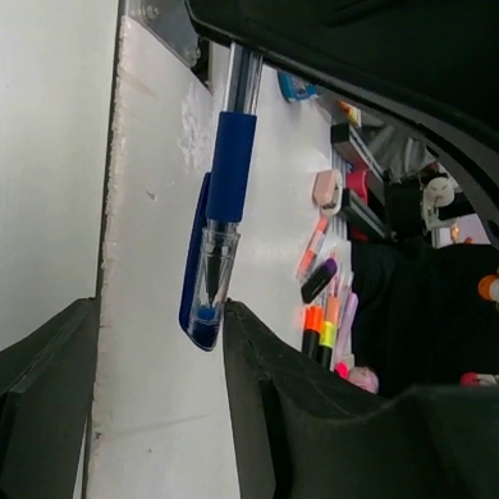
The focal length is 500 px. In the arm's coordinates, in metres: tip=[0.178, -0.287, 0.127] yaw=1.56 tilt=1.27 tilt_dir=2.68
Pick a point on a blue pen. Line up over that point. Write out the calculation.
Blue pen: at (220, 204)
Spot straight below the gripper: (156, 312)
Offset right in the image ≈ -0.005 m, after correcting for the viewing angle (in raw pixels, the point is right of the landing spot)
Offset up in the image ≈ 0.028 m
Image right, in the arm's axes = (cos(yaw), sin(yaw)) = (cos(1.56), sin(1.56)) = (0.011, 1.000)
Image up, in the arm's axes = (-sin(yaw), cos(yaw)) = (-1.000, 0.011)
Move = offset right * image right + offset up * image up = -0.005 * (0.011, 1.000) + 0.028 * (-1.000, 0.011) = (-0.028, -0.005) m
Target = tip + move = (0.178, -0.287) + (-0.028, -0.005) = (0.150, -0.292) m
Length of the move = sqrt((-0.028)^2 + (-0.005)^2) = 0.028 m
Lined up to begin with (within 0.02 m)? 0.028 >= 0.02, so no
